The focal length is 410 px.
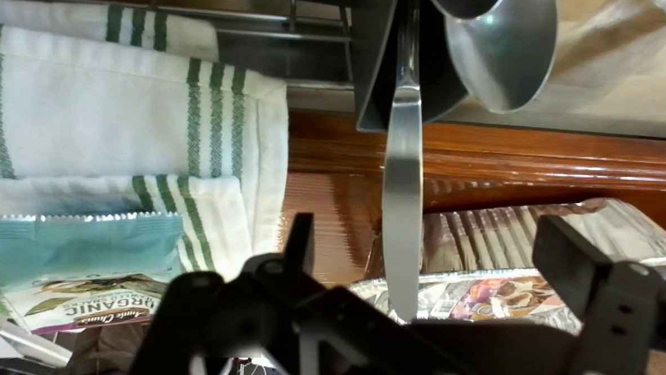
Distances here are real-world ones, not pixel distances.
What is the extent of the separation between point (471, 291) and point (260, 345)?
1.053ft

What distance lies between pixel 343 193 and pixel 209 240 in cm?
9.8

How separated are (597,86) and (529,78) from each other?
1.174 feet

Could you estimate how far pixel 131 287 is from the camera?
0.858ft

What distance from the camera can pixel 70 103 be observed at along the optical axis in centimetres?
21.0

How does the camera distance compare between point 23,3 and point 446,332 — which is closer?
point 446,332

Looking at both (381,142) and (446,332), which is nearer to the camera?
(446,332)

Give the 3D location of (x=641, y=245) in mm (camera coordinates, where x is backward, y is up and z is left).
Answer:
(-253, -37, -194)

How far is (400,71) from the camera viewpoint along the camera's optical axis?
0.210 metres

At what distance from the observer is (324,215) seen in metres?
0.298

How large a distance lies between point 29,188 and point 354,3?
20.9 cm

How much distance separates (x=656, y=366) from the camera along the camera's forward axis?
1.147 feet

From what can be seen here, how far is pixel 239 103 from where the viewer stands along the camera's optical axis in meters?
0.226

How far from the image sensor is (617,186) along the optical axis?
11.56 inches

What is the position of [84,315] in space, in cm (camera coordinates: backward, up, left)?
(-28.2, -8.6, 16.6)

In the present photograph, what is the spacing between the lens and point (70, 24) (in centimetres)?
20.9

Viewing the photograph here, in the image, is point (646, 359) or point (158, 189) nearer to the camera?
point (646, 359)

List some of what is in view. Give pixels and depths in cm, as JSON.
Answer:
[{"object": "spoon", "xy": [511, 63], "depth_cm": 14.3}, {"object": "knife", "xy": [402, 204], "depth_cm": 21.5}]
